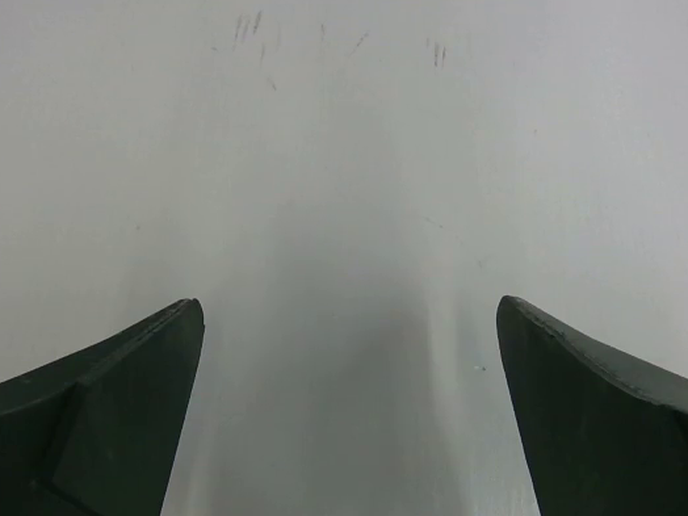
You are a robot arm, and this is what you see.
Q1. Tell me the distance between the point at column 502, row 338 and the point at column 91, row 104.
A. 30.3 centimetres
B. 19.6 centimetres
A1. B

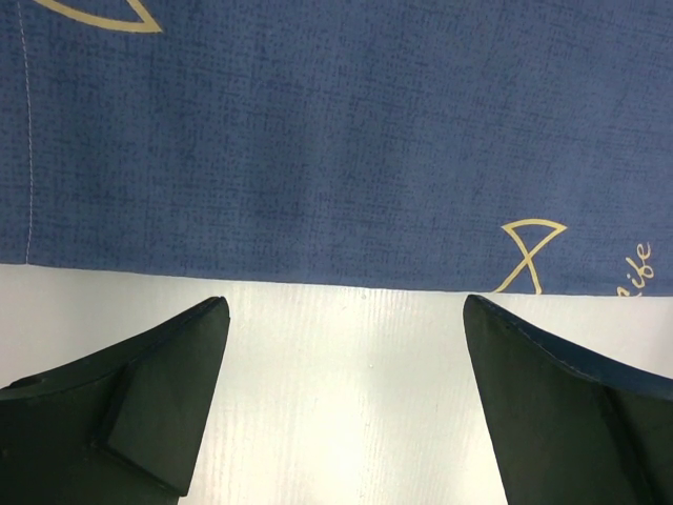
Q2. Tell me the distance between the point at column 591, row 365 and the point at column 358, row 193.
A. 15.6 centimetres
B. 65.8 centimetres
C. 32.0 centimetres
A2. A

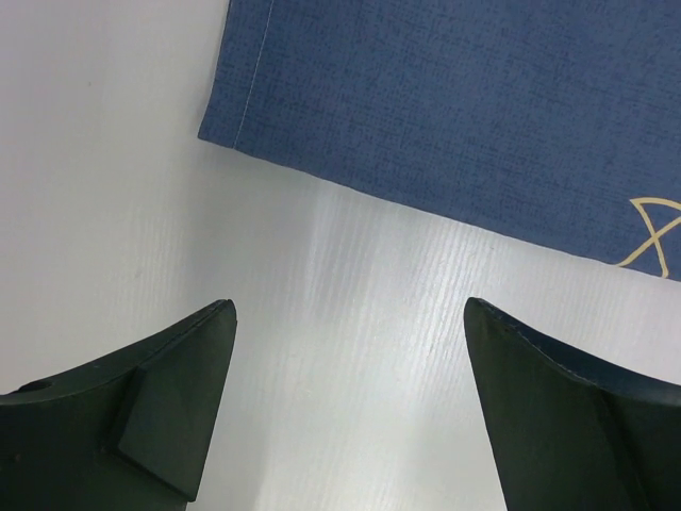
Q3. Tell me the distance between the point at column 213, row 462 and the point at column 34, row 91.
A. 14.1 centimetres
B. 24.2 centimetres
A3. B

